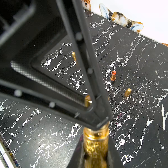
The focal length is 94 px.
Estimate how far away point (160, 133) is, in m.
0.300
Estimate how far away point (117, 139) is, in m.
0.302
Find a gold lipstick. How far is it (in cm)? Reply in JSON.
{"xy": [95, 146], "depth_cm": 6.5}
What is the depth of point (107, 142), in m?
0.070
